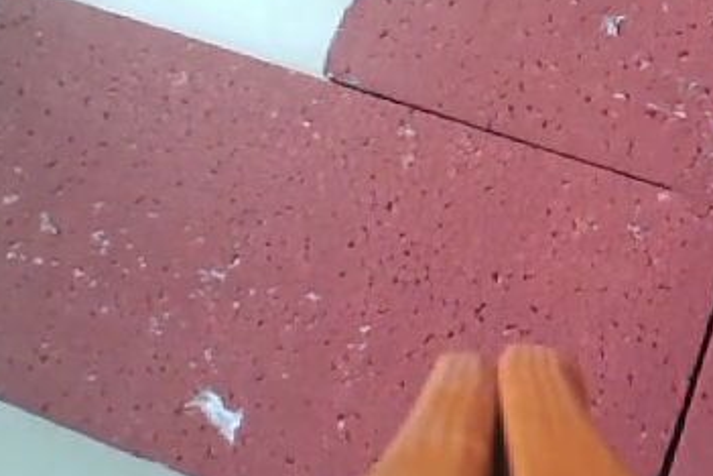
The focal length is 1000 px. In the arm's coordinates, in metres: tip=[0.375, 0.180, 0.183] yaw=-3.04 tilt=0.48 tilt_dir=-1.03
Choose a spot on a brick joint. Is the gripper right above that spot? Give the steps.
Brick joint: at (707, 338)
Spot straight below the gripper: (617, 321)
Error right in the picture ≈ 0.024 m
Error up in the picture ≈ -0.003 m
Picture right, in the arm's axes = (cos(yaw), sin(yaw)) = (cos(-3.04), sin(-3.04)) = (-0.995, -0.101)
Picture up, in the arm's axes = (-sin(yaw), cos(yaw)) = (0.101, -0.995)
Move = error right · picture right + error up · picture up = 0.024 · (-0.995, -0.101) + (-0.003) · (0.101, -0.995) = (-0.024, 0.001) m
Goal = tip + move = (0.375, 0.180) + (-0.024, 0.001) = (0.351, 0.181) m
Length of the move = √((-0.024)² + 0.001²) = 0.024 m
Lined up (within 0.02 m)? 0.024 ≥ 0.02, so no
